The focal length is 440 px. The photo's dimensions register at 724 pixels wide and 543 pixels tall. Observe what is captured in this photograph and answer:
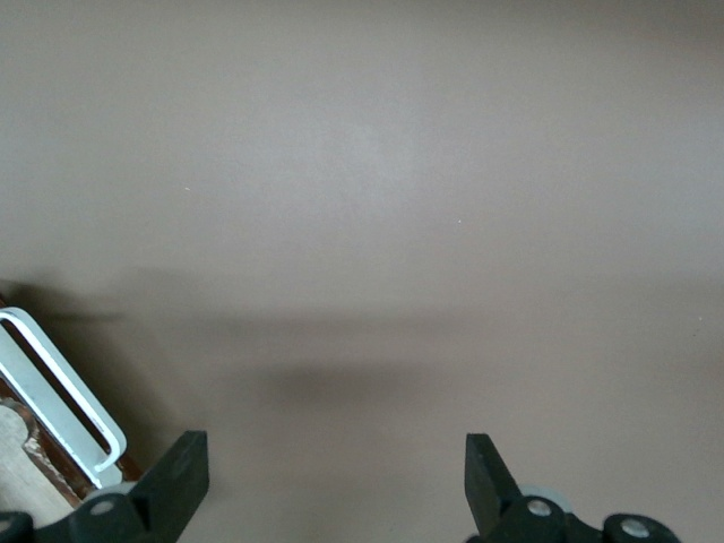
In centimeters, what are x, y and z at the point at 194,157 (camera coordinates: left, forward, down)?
(20.0, 50.9, -14.0)

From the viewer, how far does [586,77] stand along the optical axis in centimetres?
51.1

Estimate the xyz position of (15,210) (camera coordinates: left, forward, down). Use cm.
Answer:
(41.0, 51.1, -7.8)

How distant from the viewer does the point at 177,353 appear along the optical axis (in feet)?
1.806

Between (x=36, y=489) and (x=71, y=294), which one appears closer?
(x=36, y=489)

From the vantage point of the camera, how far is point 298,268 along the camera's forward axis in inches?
21.15

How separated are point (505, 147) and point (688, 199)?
240 mm

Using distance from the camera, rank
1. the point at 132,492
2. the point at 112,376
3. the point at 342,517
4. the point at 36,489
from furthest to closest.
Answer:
1. the point at 342,517
2. the point at 112,376
3. the point at 36,489
4. the point at 132,492

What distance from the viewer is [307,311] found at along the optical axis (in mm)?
547

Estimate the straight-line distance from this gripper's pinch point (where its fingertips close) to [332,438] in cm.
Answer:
44.4

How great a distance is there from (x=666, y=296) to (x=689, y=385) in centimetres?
12.8

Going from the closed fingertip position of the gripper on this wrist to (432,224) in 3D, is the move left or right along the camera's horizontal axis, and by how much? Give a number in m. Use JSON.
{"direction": "right", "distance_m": 0.094}

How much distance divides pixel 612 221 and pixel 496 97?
21.0cm

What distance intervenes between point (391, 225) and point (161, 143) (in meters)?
0.285

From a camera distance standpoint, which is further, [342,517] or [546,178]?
[342,517]

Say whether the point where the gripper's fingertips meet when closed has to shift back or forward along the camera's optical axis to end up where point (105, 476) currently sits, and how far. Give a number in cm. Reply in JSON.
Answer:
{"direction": "forward", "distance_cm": 26.6}

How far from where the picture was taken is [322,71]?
1.638 feet

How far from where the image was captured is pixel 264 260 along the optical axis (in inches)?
21.02

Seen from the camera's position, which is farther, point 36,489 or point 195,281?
point 195,281

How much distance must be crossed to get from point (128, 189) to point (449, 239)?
0.386 metres

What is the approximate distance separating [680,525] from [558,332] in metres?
0.343

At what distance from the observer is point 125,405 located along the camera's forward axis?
1.841 ft

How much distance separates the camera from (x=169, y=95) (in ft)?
1.632

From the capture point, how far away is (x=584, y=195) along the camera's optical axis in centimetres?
53.3

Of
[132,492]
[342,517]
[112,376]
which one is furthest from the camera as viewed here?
[342,517]

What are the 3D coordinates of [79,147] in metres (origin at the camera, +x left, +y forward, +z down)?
(0.329, 0.502, -0.150)

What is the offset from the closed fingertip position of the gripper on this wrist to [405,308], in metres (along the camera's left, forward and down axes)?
(-0.063, 0.387, -0.014)
